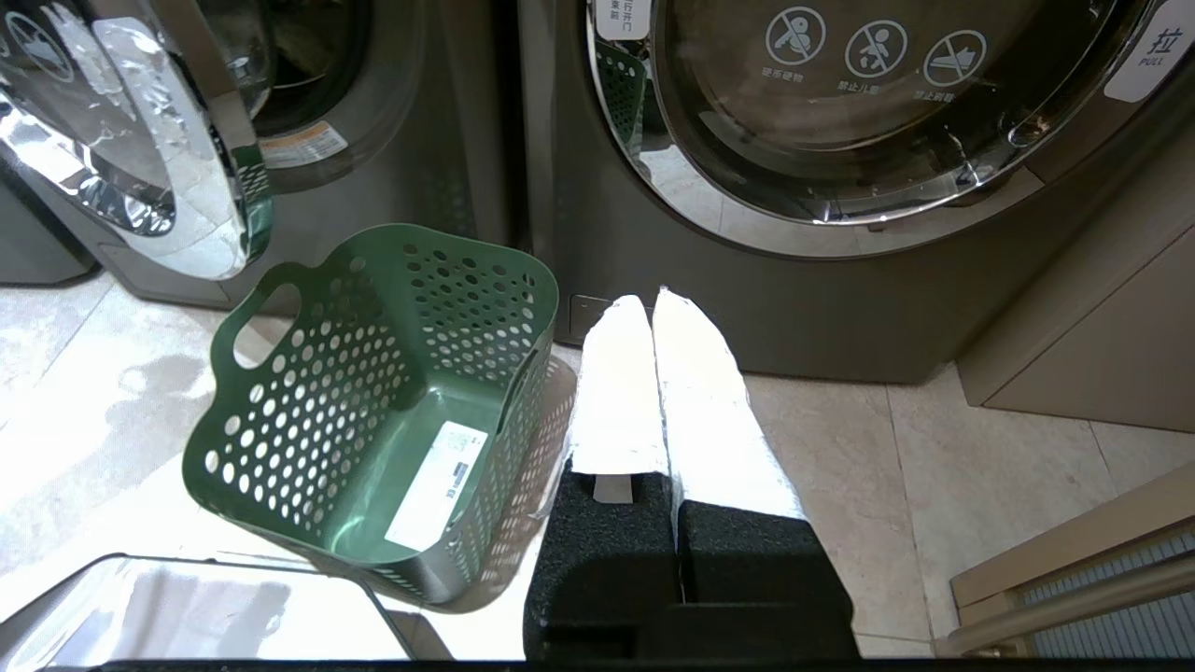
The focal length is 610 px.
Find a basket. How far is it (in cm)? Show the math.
Location: (467, 309)
Endpoints: (310, 552), (435, 231)
Span in pixels = √((435 - 310)² + (552 - 231)²) = 344 px
Real span ≈ 44.3 cm
Distance = focal length × real span / span in pixels = 610 × 44.3 / 344 = 78.6 cm
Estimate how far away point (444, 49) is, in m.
0.637
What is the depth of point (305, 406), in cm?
72.7
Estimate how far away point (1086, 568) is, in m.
0.618
